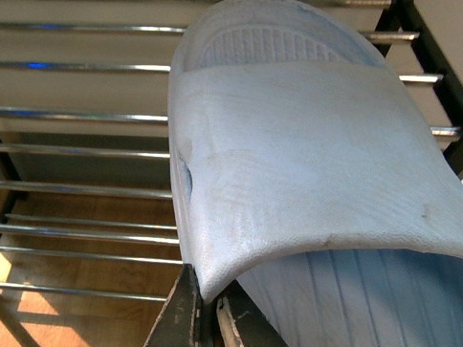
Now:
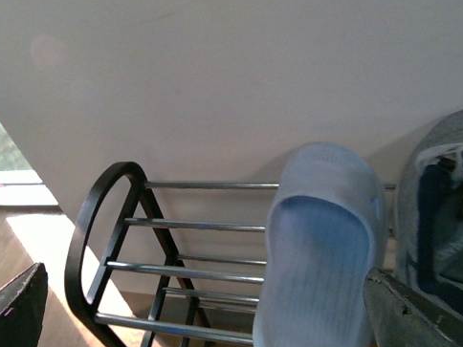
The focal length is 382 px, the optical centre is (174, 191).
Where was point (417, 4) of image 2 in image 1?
out of view
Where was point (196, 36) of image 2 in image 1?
out of view
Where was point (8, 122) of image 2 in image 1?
out of view
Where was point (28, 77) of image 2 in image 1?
out of view
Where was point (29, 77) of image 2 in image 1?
out of view
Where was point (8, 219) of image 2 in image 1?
out of view
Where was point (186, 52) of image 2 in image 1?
out of view
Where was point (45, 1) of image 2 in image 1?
out of view
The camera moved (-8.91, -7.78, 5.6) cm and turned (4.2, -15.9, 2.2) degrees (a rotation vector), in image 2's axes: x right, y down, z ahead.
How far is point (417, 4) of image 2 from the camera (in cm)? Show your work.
Same point in image 1: out of view, so can't triangulate
Depth by eye ≈ 28.8 cm
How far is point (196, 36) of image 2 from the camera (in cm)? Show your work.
Same point in image 1: out of view, so can't triangulate
Depth by eye ≈ 35.4 cm
